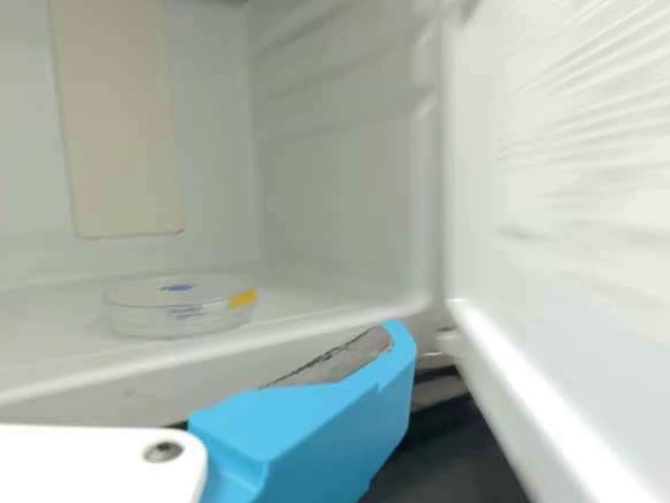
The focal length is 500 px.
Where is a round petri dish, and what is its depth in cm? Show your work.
Location: (190, 303)
Endpoints: (106, 310), (256, 301)
Span in the image = sqrt((256 - 106)^2 + (310 - 301)^2) = 150 px
Real span: about 10.3 cm
Depth = focal length * real span / span in the image = 500 * 10.3 / 150 = 34.3 cm
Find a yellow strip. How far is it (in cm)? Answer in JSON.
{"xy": [248, 296], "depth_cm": 39.4}
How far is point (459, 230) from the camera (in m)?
0.294
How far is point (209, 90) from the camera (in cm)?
52.6
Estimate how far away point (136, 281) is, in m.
0.466
